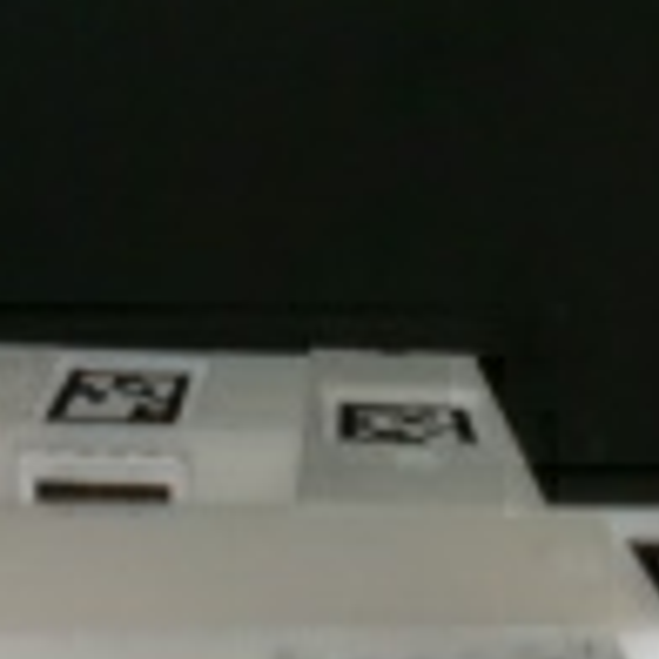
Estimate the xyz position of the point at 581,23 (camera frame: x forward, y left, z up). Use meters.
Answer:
(0.187, -0.044, 0.030)

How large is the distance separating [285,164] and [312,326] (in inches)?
0.66

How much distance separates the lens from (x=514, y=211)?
189 mm

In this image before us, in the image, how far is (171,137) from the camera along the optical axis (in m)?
0.190

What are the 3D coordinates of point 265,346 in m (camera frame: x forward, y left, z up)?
(0.193, 0.011, -0.002)

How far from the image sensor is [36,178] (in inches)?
7.53

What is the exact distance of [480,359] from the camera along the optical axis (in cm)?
19.1

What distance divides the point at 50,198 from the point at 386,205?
0.059 meters

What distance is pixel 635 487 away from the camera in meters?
0.192

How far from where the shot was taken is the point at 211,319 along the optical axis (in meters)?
0.193

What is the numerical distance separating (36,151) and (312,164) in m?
0.048

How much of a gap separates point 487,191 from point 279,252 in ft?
0.124

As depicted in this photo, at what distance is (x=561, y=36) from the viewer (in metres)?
0.187

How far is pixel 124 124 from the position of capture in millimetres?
190

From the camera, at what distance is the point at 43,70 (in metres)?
0.190

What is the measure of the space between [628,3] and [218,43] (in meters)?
0.072

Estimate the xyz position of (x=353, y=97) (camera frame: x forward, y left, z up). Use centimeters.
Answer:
(18.9, -0.4, 2.3)
